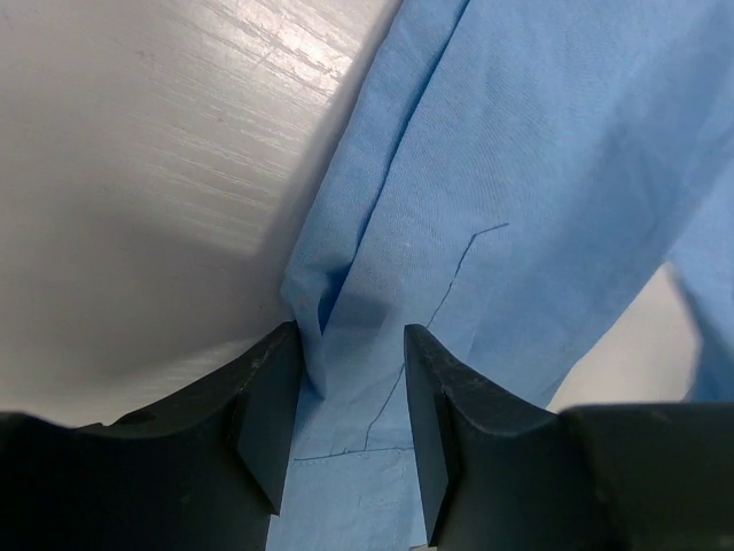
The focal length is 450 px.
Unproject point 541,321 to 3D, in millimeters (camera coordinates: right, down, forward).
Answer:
(86, 21, 224)

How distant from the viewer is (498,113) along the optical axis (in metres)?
0.148

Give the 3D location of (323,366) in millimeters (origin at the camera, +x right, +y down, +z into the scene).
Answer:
(-17, 30, 156)

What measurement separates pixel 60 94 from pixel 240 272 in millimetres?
58

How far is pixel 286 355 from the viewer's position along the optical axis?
0.385 feet

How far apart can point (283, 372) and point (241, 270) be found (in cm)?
3.2

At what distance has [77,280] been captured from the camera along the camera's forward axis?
0.102 m

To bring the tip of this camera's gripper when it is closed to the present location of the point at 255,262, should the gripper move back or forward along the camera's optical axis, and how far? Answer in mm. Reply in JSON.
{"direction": "back", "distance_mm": 23}

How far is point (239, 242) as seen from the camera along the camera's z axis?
0.396 ft

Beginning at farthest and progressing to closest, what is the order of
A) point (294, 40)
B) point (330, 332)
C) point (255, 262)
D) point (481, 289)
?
point (481, 289) → point (330, 332) → point (255, 262) → point (294, 40)

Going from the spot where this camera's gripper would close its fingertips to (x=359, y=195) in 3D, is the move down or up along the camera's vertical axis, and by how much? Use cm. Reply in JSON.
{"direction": "up", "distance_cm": 4.2}

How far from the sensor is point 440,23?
0.122 meters

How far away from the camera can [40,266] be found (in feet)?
0.316

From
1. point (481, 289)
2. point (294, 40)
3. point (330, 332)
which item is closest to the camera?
point (294, 40)

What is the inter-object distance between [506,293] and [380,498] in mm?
116

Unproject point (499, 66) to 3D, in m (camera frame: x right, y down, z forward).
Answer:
(0.041, -0.068, 0.139)

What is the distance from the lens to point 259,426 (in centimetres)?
8.8

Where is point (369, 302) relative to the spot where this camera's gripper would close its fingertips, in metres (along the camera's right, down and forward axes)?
(0.005, -0.009, 0.005)

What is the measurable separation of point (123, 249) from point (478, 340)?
6.00 inches

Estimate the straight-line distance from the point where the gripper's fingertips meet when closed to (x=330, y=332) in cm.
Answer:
0.8

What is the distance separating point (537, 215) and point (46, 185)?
16.7 centimetres

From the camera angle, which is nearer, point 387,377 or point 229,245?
point 229,245

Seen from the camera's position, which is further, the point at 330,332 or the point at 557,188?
the point at 557,188

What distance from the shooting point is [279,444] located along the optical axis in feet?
0.353

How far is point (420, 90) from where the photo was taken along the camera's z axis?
0.427 ft

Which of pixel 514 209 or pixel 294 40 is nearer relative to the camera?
pixel 294 40

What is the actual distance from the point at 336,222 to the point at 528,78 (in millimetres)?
83
